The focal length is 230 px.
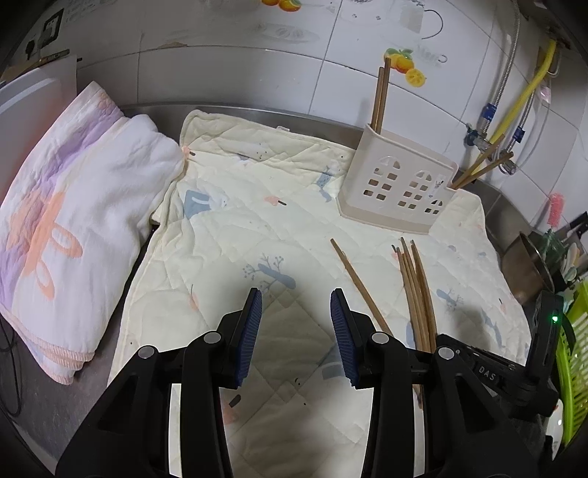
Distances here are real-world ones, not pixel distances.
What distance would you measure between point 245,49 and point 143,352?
0.40 m

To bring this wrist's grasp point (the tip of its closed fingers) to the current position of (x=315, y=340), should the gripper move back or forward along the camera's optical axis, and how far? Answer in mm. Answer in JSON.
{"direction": "forward", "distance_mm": 75}

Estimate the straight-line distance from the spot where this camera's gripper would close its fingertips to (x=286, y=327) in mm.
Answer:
95

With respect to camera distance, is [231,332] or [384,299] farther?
[384,299]

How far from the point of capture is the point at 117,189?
7.50 inches

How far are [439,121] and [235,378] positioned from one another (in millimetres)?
538

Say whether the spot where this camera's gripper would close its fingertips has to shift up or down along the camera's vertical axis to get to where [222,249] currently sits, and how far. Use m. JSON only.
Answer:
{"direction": "up", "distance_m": 0.021}

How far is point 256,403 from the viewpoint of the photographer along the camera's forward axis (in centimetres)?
15.0

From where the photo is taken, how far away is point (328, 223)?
335 mm

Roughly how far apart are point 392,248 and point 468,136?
0.36m

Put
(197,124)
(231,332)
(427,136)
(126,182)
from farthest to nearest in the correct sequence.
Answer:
(427,136), (197,124), (126,182), (231,332)

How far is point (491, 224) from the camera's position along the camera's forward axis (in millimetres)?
530

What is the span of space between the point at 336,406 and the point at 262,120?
0.40 m

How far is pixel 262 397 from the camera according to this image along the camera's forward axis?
15.5cm

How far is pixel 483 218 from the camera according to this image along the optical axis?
495mm

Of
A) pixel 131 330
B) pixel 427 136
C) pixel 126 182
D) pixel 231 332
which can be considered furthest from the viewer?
pixel 427 136

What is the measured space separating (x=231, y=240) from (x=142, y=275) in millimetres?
115

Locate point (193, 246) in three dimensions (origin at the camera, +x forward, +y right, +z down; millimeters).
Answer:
(246, -120, 11)

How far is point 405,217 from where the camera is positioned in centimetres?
35.1

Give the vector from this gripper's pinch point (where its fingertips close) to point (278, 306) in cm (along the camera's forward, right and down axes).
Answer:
(9.3, -1.8, 3.6)

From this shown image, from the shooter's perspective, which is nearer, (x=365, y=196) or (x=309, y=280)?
(x=309, y=280)

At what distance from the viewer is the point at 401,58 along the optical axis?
279 millimetres

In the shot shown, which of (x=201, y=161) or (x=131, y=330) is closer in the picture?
(x=131, y=330)

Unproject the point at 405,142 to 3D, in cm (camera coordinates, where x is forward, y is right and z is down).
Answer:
(31.8, 17.8, -15.6)

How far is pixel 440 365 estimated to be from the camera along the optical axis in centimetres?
5.7

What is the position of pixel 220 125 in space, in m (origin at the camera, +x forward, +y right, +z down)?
(0.315, -0.120, -0.177)

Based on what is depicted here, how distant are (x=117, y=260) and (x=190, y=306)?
0.09m
